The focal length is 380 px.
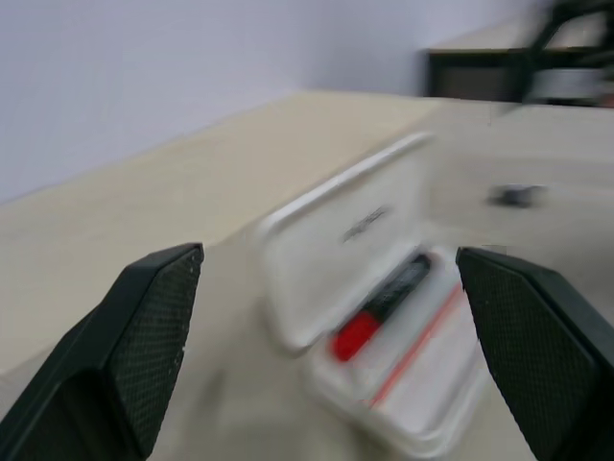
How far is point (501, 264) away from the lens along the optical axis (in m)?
0.08

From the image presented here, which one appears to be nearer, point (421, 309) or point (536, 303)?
point (536, 303)

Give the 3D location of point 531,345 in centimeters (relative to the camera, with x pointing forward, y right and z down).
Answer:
(7.1, 4.3, 2.1)

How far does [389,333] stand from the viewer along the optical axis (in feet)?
0.82

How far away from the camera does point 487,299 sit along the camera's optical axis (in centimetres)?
8.8

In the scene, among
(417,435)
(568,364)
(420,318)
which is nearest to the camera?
(568,364)

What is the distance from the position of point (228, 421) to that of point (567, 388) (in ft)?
0.65

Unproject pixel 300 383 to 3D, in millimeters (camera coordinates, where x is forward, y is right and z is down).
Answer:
(234, -3, 94)

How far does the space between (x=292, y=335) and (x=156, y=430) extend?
179 millimetres

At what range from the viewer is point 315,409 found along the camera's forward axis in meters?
0.22

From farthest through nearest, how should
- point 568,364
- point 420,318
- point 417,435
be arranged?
point 420,318 → point 417,435 → point 568,364

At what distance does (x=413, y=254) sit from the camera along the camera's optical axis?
0.938ft

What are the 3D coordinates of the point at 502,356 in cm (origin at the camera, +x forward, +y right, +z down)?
(8.1, 4.3, 2.7)

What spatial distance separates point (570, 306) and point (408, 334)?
0.19 metres

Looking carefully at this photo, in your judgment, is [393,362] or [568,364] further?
[393,362]

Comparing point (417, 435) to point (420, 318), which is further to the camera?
point (420, 318)

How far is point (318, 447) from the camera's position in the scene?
19.9 centimetres

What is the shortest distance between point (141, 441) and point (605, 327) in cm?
8.2

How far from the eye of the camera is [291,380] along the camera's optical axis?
0.24m

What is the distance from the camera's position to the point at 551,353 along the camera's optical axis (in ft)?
0.22

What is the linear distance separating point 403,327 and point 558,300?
19.3cm

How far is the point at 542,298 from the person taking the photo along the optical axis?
6.9cm
